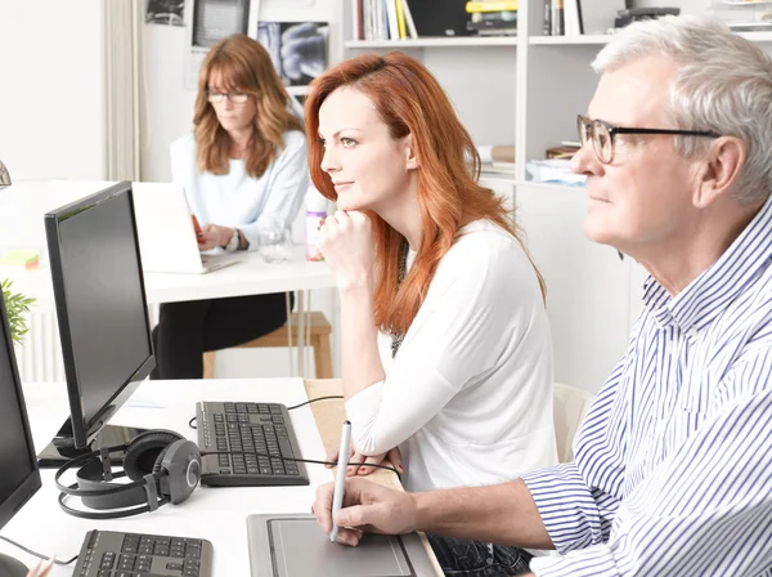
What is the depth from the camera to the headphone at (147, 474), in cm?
149.6
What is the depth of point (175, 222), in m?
3.102
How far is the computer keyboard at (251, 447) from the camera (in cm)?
173.8
